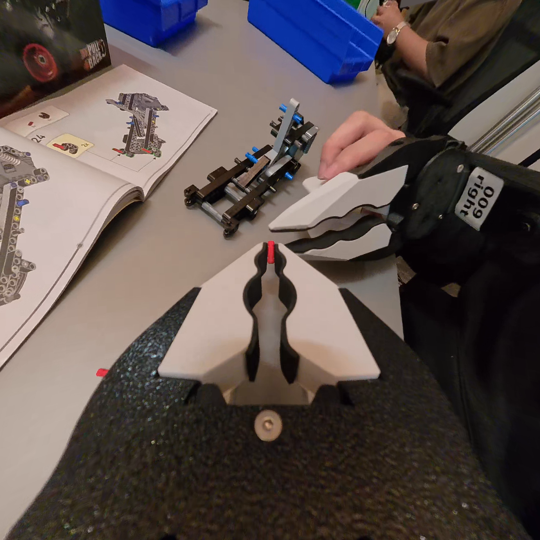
The estimated depth of the grey table @ 163,277 from the camera is 18 cm.
The estimated depth of the open instruction booklet @ 87,175 from the camera is 17 cm.
The estimated depth of the spot at pixel 37,53 from the camera is 20 cm.
The estimated depth of the spot at pixel 275,158 from the camera is 25 cm.
